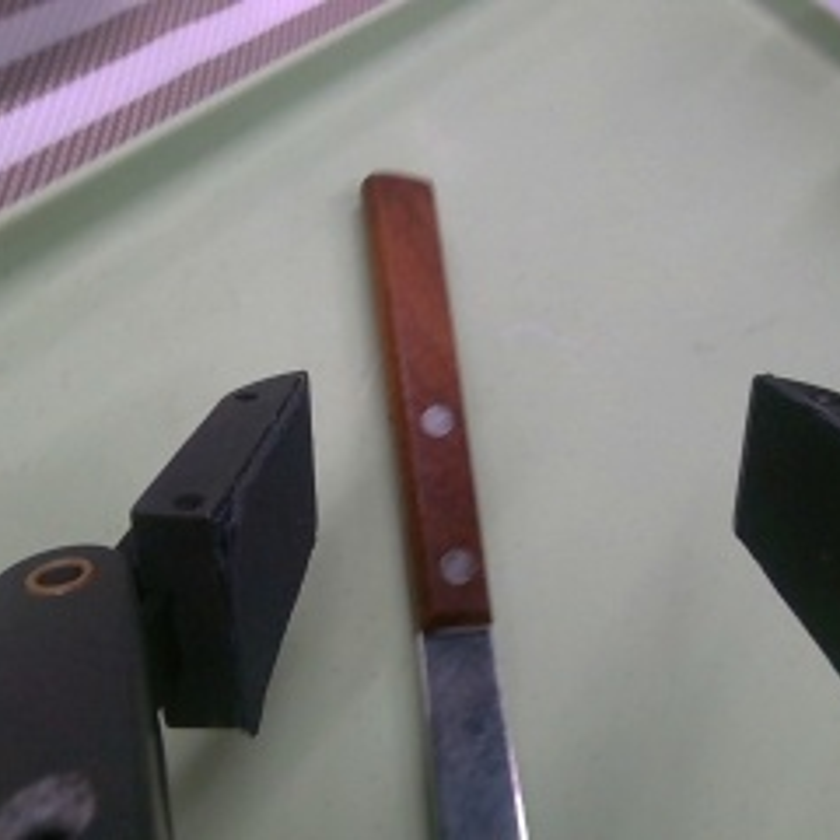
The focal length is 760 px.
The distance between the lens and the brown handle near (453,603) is 131 millimeters.
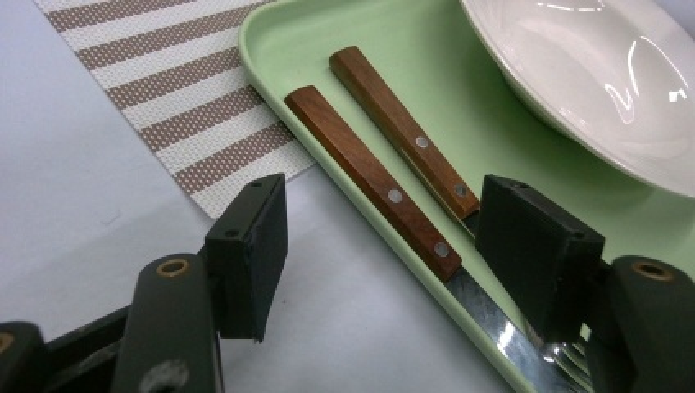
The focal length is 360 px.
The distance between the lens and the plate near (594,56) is 259 millimeters.
